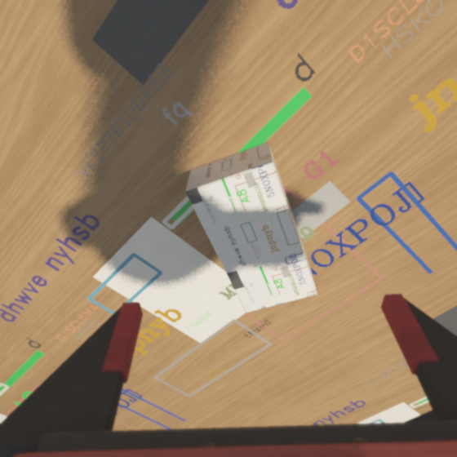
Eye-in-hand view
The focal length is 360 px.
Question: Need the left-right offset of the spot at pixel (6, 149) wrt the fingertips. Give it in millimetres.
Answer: 138 mm left

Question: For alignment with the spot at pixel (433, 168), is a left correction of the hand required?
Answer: no

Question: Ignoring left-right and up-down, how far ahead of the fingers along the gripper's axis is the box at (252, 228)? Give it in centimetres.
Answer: 7.2 cm

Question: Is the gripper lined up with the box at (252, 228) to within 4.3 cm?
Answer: yes

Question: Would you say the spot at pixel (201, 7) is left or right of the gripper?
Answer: left

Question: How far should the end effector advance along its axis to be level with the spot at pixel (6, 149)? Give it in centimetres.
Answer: 10.7 cm

